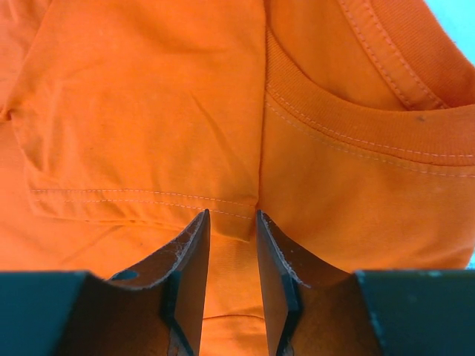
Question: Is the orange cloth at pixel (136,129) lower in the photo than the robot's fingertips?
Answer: no

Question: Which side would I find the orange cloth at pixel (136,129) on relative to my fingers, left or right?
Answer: left

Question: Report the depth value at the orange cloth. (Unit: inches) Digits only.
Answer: 6.5

